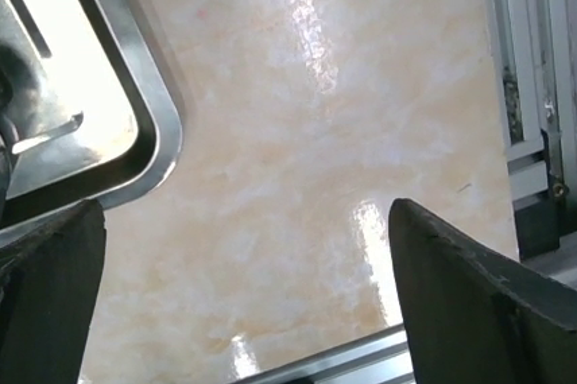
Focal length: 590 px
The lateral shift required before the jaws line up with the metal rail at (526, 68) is 0.150 m right.
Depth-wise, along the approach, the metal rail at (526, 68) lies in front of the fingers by 0.149 m.
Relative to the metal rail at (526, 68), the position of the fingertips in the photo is lower.
